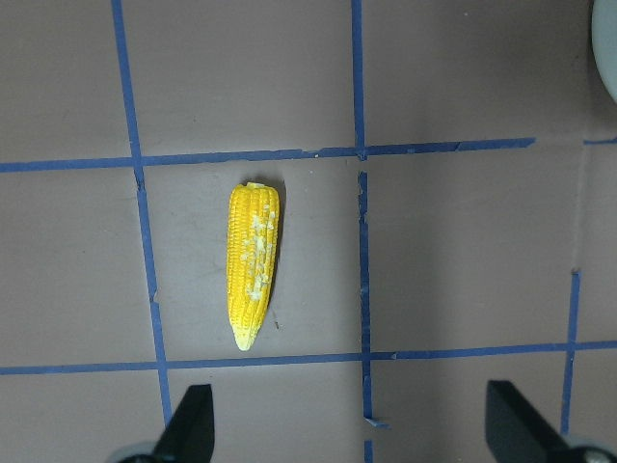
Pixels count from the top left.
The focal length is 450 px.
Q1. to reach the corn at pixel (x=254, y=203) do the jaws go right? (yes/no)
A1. no

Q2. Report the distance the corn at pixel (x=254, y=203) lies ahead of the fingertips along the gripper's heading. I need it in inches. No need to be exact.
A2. 11 inches

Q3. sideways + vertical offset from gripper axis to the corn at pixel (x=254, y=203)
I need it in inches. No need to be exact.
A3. left by 3 inches and up by 2 inches

